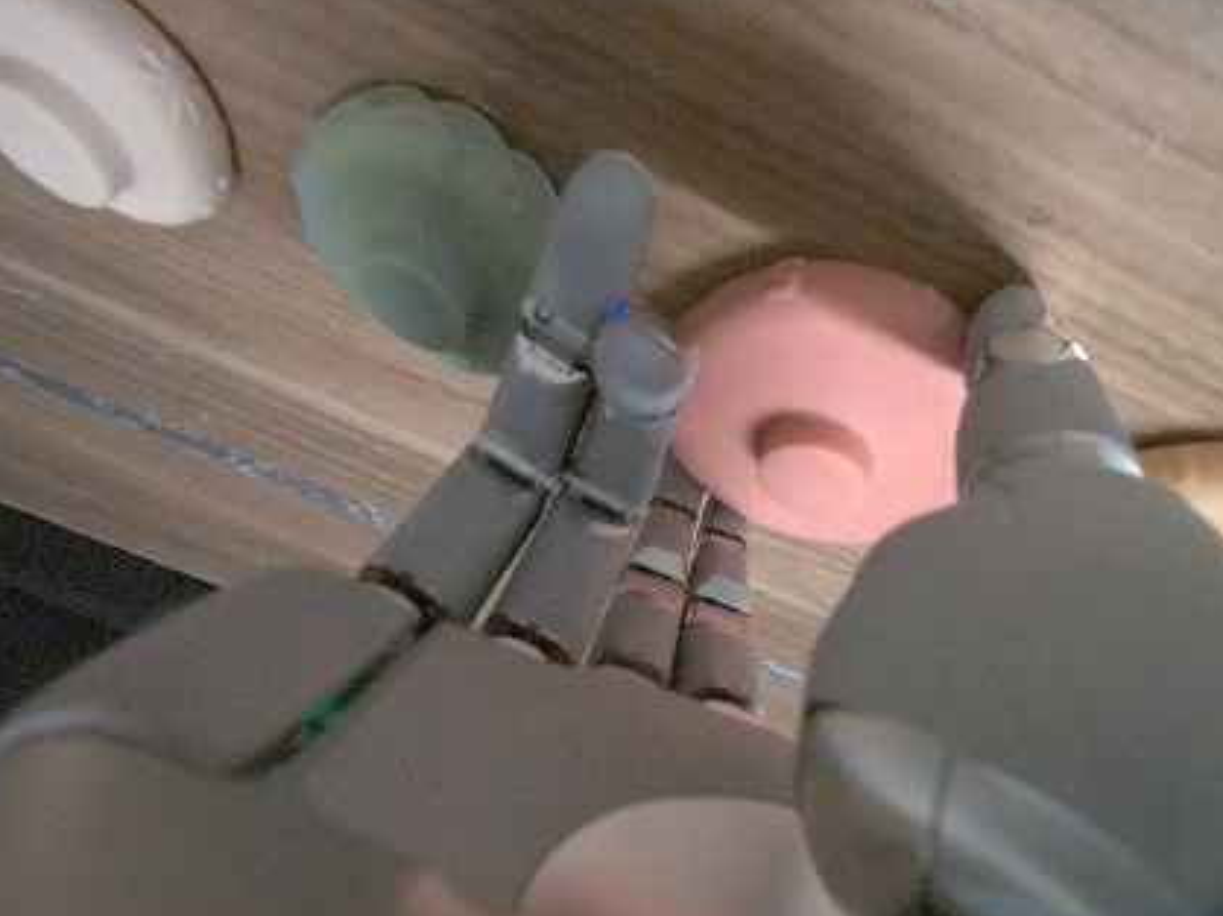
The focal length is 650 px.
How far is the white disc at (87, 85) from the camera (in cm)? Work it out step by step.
Physical size ≈ 4.2 cm
Opposite edges: (10, 163), (151, 22)
Size in the image = √((151 − 10)² + (163 − 22)²) = 199 px
Distance from the camera = focal length × physical size ÷ size in the image = 650 × 4.2 ÷ 199 = 13.7 cm
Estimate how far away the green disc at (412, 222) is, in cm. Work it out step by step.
Physical size ≈ 4.4 cm
Opposite edges: (379, 319), (455, 101)
Size in the image = √((455 − 379)² + (319 − 101)²) = 231 px
Distance from the camera = focal length × physical size ÷ size in the image = 650 × 4.4 ÷ 231 = 12.4 cm
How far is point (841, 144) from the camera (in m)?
0.114
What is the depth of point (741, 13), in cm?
10.2
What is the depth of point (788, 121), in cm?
11.3
